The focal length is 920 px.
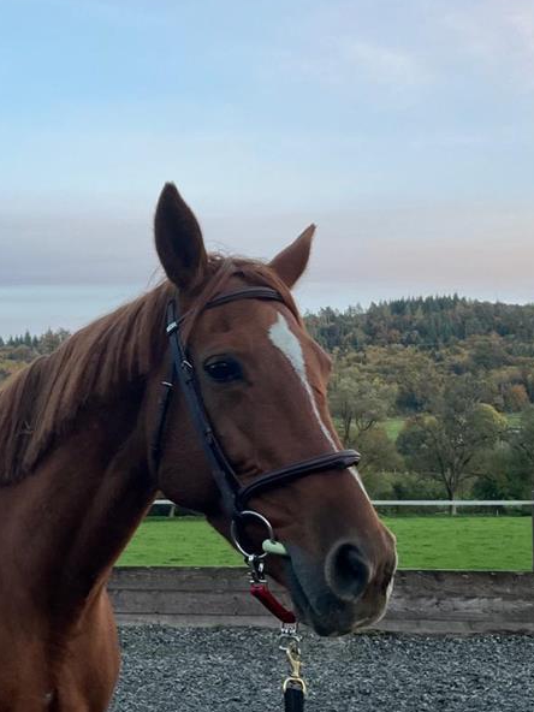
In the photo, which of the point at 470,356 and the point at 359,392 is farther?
the point at 470,356

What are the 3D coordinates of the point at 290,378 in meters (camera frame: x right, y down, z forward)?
(0.05, 0.05, 1.92)

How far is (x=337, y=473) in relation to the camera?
1.82 meters

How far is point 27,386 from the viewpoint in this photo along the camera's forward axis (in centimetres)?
228

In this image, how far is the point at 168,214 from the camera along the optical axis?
2.03 metres

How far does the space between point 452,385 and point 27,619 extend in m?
15.8

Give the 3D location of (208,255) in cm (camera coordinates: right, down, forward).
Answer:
(-14, -23, 213)

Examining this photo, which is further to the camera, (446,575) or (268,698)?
(446,575)

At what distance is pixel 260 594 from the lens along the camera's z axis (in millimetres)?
1941

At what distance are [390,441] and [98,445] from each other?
14787 millimetres

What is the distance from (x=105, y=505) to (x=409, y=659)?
6.63 metres

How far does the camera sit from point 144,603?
29.9 ft

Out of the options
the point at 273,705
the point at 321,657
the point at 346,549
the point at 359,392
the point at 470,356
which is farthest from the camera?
the point at 470,356

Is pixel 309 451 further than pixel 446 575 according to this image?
No

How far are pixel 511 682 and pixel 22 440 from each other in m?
6.20

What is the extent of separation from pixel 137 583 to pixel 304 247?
7350mm

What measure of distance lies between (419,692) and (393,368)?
1042cm

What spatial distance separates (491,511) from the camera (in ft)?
53.8

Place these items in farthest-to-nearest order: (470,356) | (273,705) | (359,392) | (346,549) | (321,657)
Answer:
(470,356)
(359,392)
(321,657)
(273,705)
(346,549)

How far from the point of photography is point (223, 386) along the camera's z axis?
194 centimetres

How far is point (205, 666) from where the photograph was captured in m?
7.85

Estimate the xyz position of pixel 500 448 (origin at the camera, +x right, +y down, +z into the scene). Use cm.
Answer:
(405, 163, 1645)

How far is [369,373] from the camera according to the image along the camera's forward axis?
15331mm
